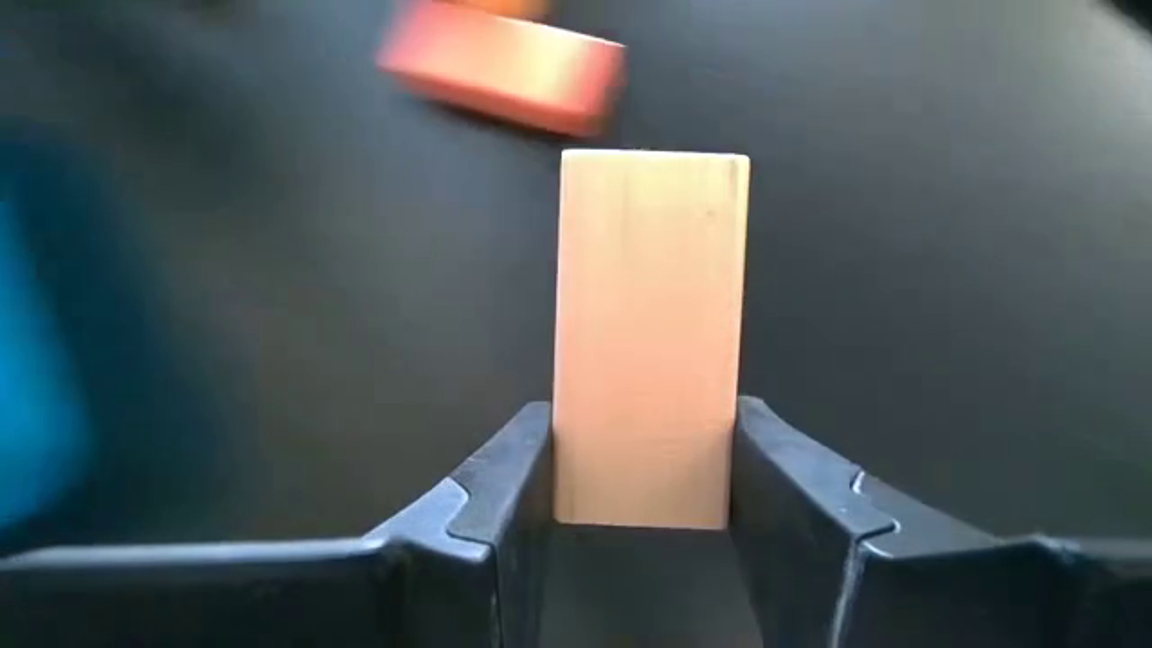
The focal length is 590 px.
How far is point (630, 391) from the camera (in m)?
0.104
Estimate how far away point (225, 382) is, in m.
0.196
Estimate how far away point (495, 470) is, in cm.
7.5
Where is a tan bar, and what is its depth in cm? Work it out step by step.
Position in the image: (654, 206)
Edges: (641, 526), (655, 152)
Span in pixels = √((655 - 641)² + (526 - 152)²) = 374 px
True span ≈ 6.6 cm
Depth = focal length × true span / span in pixels = 590 × 6.6 / 374 = 10.4 cm
